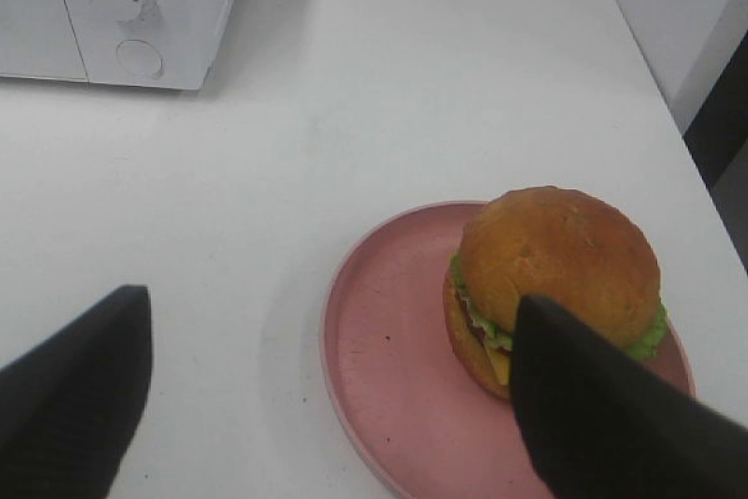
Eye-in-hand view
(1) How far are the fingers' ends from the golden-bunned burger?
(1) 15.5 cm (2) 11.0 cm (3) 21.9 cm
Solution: 3
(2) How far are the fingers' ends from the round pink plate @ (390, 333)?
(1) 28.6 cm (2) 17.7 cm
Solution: 1
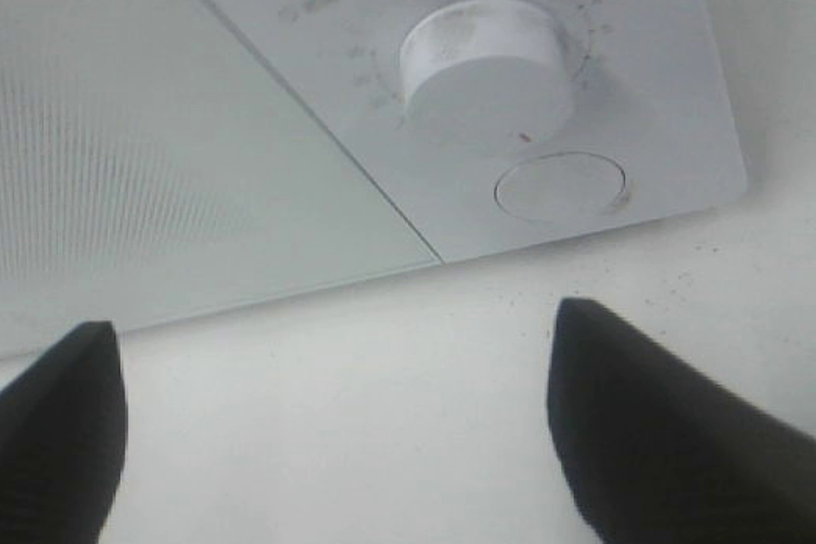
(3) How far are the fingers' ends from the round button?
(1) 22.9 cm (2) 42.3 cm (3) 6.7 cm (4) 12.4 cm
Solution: 4
